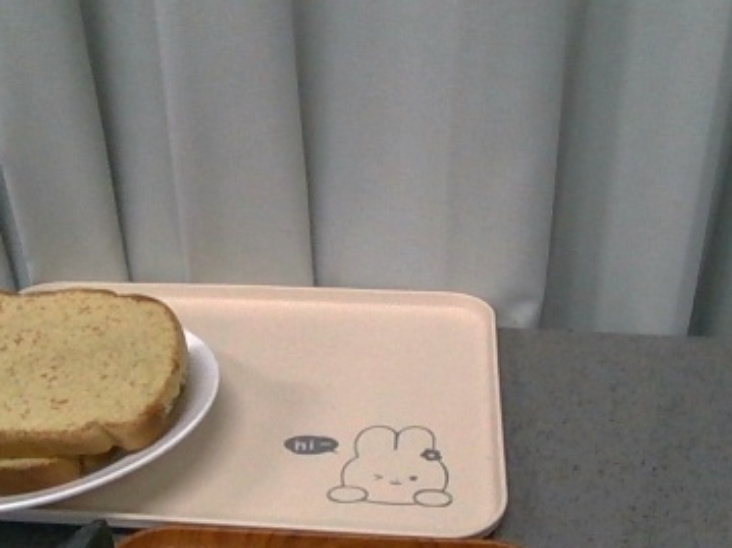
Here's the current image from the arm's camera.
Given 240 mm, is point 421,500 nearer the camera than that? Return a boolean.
False
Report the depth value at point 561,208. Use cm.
61.1 cm.
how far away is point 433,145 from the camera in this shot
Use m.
0.577 m.
